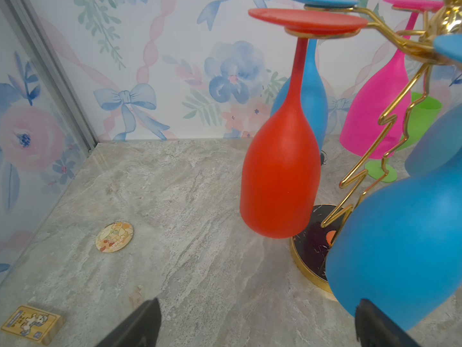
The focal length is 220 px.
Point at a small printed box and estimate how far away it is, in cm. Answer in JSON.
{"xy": [32, 323], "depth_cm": 27.1}
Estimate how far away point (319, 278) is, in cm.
32.0
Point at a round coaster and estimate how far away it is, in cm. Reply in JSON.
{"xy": [115, 235], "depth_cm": 37.0}
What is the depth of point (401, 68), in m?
0.269
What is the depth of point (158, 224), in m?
0.396
